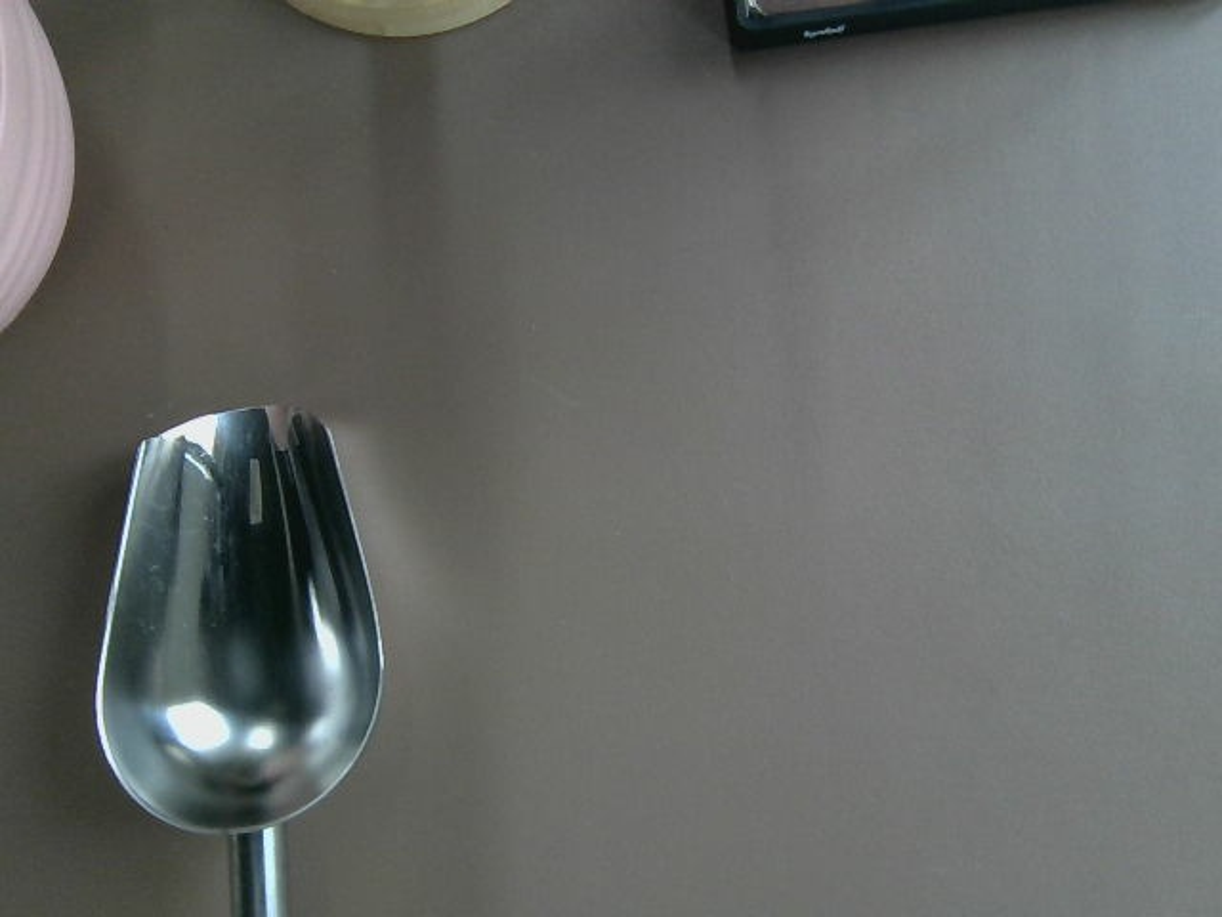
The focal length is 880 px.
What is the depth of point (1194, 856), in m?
0.339
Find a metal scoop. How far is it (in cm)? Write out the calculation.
Pixel: (239, 673)
Edges: (217, 831), (279, 408)
Size in pixels = √((279 - 217)² + (831 - 408)²) = 428 px
Actual size ≈ 14.6 cm
Distance = focal length × actual size / size in pixels = 880 × 14.6 / 428 = 30.0 cm
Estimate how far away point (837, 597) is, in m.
0.340
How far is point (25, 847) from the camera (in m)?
0.336
